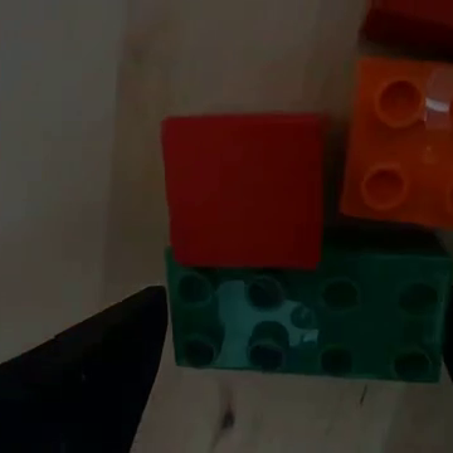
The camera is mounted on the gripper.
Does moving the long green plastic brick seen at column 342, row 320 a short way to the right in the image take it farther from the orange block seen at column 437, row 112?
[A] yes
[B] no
[B] no
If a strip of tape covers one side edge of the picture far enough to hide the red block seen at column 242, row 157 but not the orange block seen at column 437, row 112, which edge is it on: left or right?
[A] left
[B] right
[A] left
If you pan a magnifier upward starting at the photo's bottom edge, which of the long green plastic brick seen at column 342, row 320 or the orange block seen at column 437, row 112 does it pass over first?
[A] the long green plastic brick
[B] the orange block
[A] the long green plastic brick
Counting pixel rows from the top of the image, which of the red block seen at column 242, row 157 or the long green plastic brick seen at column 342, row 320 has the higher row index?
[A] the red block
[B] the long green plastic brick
[B] the long green plastic brick
